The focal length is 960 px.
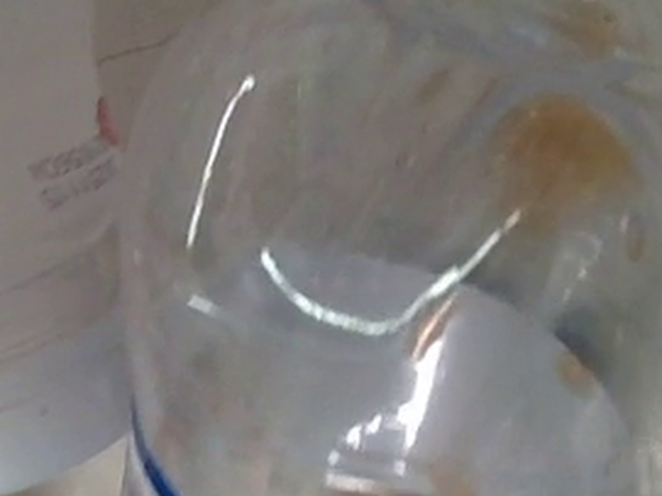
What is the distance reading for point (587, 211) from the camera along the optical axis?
11.5 cm

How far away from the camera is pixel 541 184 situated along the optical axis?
115 millimetres

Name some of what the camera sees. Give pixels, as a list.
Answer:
- blue-labelled bottle [414,463]

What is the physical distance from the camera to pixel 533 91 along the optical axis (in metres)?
0.115

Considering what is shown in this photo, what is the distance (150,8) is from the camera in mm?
145

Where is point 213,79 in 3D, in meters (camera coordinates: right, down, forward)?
(-0.017, -0.024, 0.143)

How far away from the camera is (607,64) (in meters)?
0.113

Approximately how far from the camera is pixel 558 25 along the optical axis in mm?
115

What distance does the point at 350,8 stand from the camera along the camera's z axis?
0.128 metres

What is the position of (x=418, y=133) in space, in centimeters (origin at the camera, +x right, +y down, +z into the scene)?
(1.1, -1.4, 12.1)

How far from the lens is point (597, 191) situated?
114 millimetres
